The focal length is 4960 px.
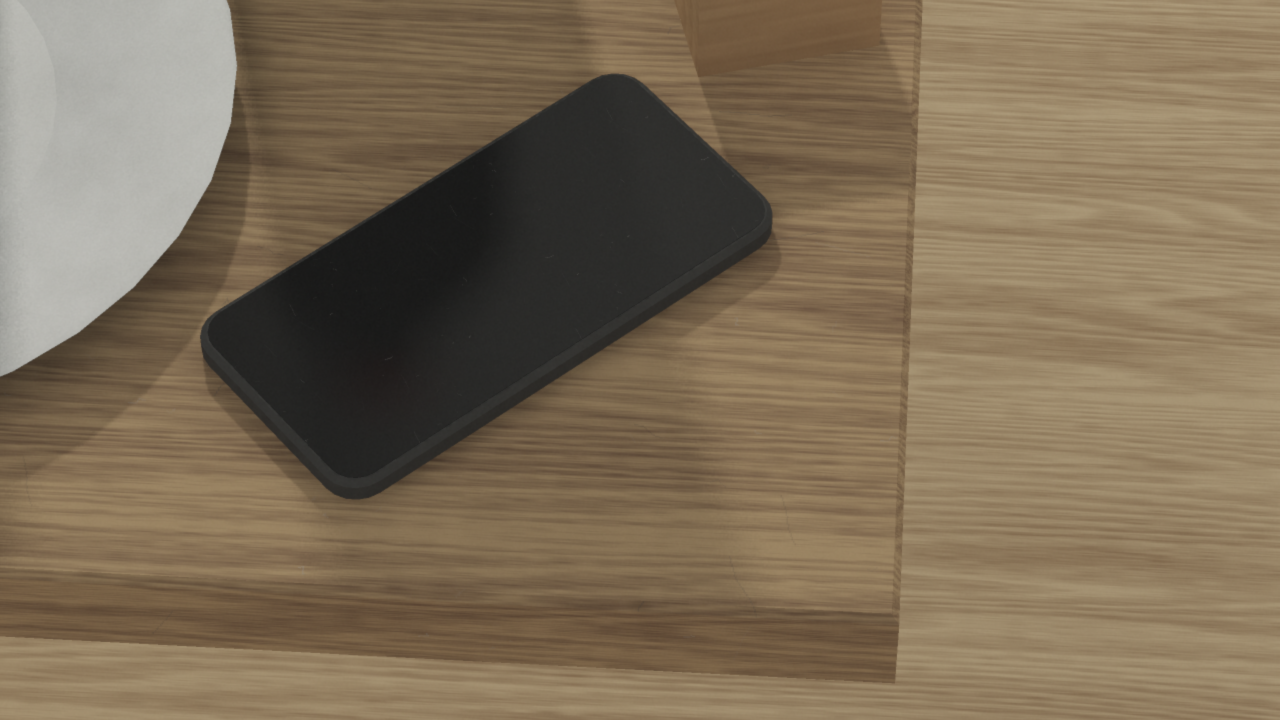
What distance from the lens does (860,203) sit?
1.311m

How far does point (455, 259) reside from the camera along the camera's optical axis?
50.74 inches

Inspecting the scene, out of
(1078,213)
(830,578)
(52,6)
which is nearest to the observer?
(830,578)

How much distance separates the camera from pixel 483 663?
2033 millimetres

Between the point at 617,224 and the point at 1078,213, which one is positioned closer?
the point at 617,224

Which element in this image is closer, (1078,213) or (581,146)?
(581,146)

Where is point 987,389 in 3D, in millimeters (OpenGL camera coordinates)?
(149, -13, -2118)

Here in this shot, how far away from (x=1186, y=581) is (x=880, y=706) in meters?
0.143

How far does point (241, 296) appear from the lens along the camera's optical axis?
1283 mm

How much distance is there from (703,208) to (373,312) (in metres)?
0.092

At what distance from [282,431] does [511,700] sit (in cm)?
77.5

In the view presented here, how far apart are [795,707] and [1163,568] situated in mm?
169

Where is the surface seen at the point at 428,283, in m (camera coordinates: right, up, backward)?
(-0.055, 0.020, -1.284)

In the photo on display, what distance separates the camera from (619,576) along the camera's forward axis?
1.238 m

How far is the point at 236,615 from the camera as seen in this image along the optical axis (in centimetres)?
124.7

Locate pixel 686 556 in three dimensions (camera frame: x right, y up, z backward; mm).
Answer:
(12, -49, -1242)

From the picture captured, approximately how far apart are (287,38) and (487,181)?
0.080 meters

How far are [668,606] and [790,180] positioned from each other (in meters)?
0.140

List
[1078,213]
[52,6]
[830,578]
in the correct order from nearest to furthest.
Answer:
[830,578], [52,6], [1078,213]

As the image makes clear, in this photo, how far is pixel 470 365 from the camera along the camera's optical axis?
126.8 centimetres

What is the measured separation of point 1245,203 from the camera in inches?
85.85

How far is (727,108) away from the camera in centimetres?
133.1

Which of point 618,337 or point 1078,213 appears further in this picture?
point 1078,213
